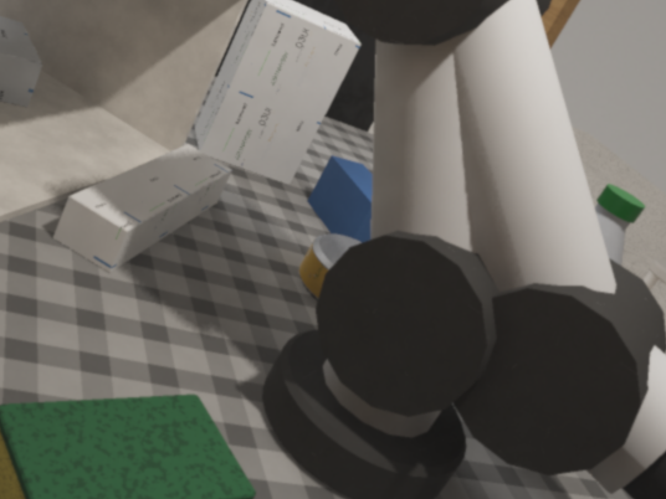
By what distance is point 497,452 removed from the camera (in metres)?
0.456

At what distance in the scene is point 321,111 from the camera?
2.706 feet

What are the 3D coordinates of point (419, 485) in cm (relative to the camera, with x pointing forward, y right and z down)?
(48.6, 5.0, 13.8)

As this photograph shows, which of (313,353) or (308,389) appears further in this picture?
(313,353)

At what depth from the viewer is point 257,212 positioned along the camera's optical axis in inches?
30.15

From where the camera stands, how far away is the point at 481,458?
58.9 cm

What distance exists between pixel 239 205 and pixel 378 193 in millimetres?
307

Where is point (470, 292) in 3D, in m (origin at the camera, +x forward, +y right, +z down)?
(0.431, 0.071, 0.022)

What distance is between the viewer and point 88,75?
2.565 ft

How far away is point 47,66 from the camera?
2.602ft

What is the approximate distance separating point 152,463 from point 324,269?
11.54 inches

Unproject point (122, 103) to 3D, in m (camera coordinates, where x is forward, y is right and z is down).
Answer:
(0.779, -0.200, -0.138)

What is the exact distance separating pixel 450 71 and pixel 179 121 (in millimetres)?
388

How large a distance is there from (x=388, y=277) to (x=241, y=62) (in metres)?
0.399

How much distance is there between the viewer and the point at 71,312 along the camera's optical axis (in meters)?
0.509

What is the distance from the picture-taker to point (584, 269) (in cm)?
44.6

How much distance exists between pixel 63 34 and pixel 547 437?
23.02 inches

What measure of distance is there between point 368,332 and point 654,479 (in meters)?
0.168

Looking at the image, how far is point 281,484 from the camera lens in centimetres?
46.7
